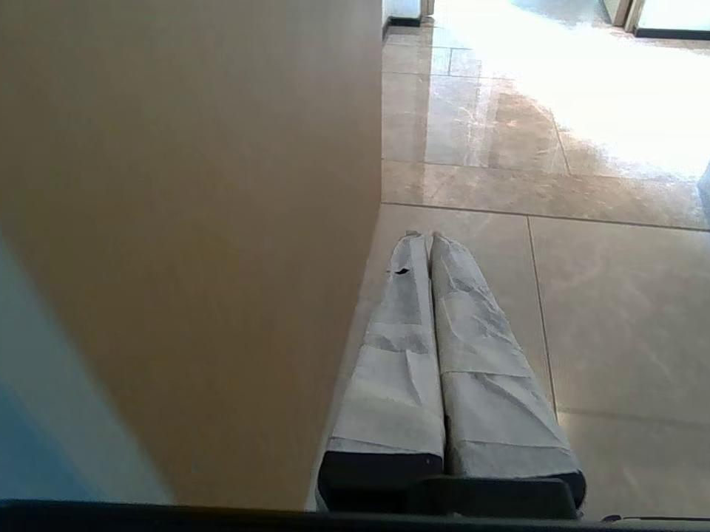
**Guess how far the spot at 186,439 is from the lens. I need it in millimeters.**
332 millimeters

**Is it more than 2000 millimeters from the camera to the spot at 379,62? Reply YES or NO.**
NO

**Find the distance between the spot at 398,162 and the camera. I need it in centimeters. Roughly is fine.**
153 centimeters

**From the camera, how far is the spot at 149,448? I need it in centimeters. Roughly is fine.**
29 centimeters

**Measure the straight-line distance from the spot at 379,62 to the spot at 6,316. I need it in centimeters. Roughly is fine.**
104 centimeters

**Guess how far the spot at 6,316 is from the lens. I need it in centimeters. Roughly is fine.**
21 centimeters

